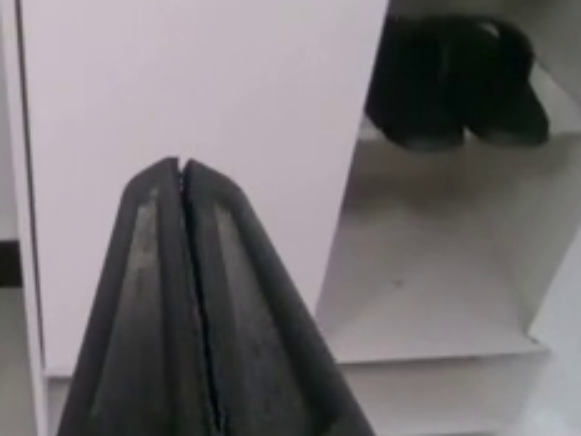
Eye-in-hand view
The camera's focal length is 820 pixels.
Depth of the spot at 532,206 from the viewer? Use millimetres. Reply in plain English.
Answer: The camera is separated from the spot at 532,206 by 819 millimetres.
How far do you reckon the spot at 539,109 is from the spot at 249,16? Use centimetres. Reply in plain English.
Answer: The distance separating the spot at 539,109 and the spot at 249,16 is roughly 29 centimetres.
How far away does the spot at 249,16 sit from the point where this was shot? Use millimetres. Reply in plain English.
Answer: The depth of the spot at 249,16 is 522 millimetres.
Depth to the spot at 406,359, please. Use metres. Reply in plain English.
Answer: The spot at 406,359 lies at roughly 0.78 metres from the camera.
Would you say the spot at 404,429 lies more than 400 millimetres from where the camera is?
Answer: Yes.
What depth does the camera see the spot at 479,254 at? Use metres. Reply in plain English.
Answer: The estimated depth of the spot at 479,254 from the camera is 0.89 metres.
